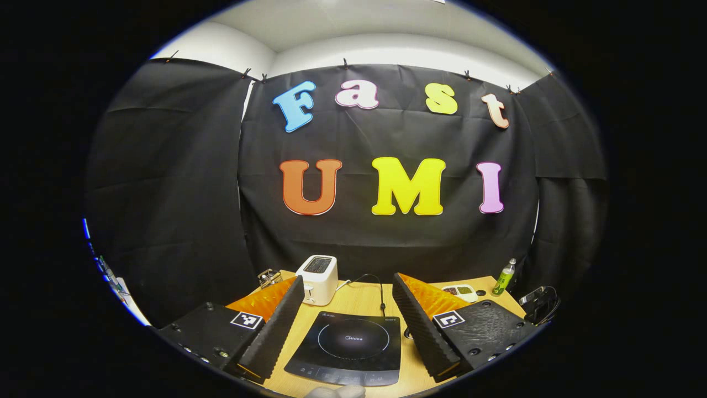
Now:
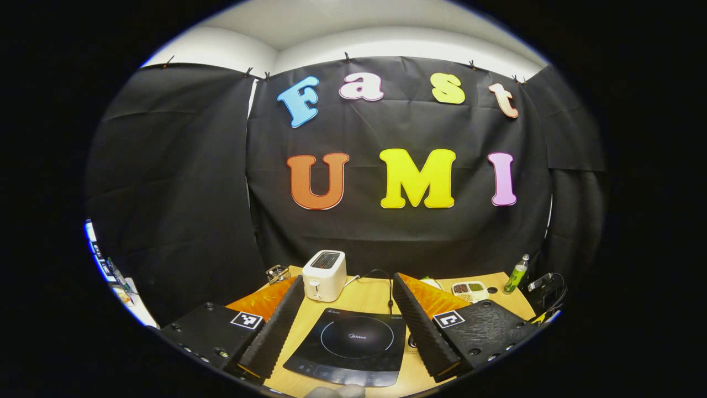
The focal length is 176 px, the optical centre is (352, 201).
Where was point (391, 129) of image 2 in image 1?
[384, 137]
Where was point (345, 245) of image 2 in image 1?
[336, 251]
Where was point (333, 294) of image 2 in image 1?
[326, 298]
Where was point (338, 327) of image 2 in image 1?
[334, 329]
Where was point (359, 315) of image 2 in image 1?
[354, 317]
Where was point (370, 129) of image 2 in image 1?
[364, 136]
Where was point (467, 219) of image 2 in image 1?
[455, 226]
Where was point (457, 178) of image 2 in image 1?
[446, 187]
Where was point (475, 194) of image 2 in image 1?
[464, 202]
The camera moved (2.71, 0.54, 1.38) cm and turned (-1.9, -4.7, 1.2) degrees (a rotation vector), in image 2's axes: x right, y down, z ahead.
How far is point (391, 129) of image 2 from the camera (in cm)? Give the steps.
Same point in image 1: (384, 137)
Lens distortion: too large to triangulate
Depth by eye ~ 71.0 cm
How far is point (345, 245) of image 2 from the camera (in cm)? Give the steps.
Same point in image 1: (336, 251)
Lens distortion: too large to triangulate
Depth by eye ~ 77.9 cm
